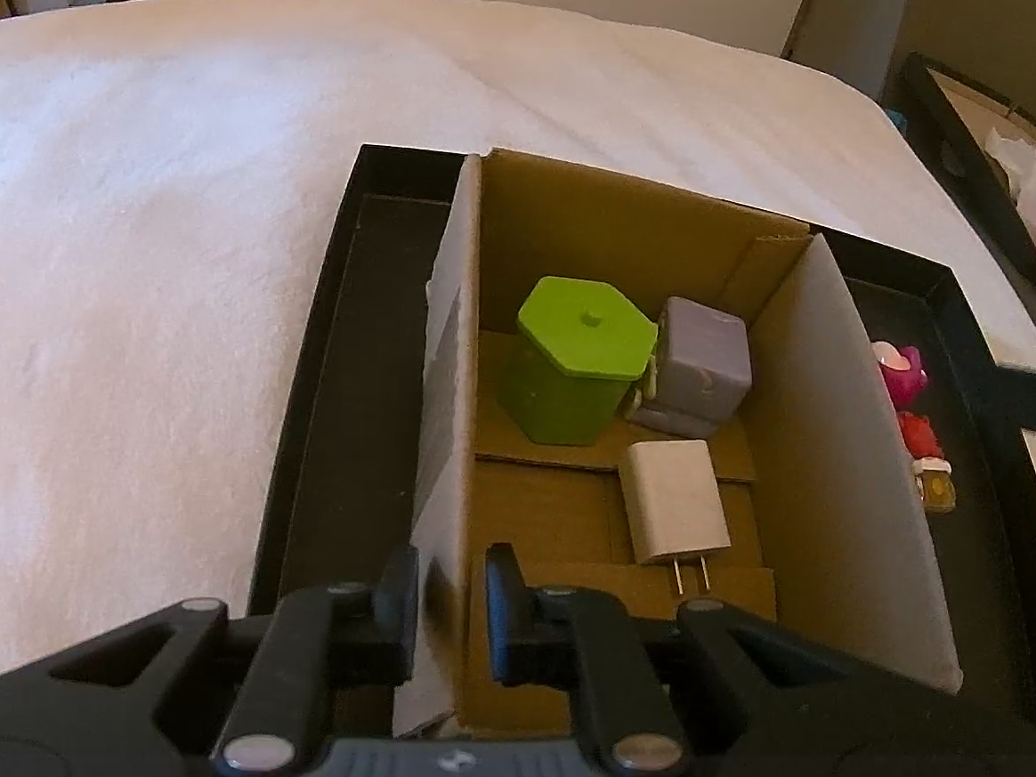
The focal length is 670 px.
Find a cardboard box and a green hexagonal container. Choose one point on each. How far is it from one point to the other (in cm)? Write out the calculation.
Cardboard box: at (809, 460), depth ≈ 24.3 cm
Green hexagonal container: at (586, 340), depth ≈ 24.8 cm
Difference in the image plane ≈ 10.6 cm
Depth difference = 24.8 - 24.3 = 0.5 cm
Distance = sqrt(difference in the image plane^2 + depth difference^2) = sqrt(10.6^2 + 0.5^2) = 10.6 cm
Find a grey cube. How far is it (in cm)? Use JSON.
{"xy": [700, 376], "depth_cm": 26.1}
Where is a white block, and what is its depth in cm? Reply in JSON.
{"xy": [671, 484], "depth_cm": 25.1}
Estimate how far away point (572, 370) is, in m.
0.24
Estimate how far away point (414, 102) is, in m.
0.47
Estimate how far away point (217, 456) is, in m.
0.27
